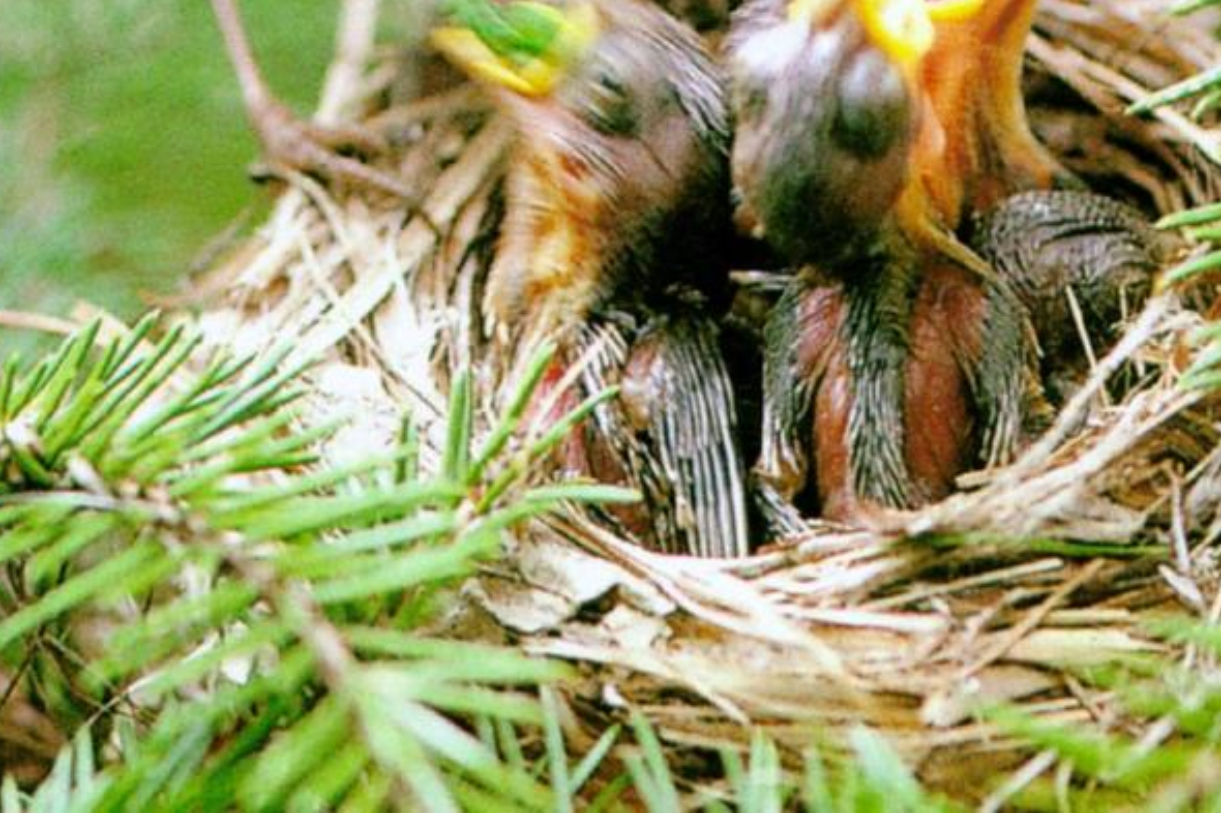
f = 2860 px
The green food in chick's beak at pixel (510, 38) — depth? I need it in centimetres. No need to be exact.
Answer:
Approximately 19 cm.
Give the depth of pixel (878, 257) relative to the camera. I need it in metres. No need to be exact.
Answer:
Maybe 0.18 m.
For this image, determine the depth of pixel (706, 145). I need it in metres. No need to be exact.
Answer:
Its depth is about 0.19 m.
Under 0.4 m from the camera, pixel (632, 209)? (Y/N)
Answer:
Y
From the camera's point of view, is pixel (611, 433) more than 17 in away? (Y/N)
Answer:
N
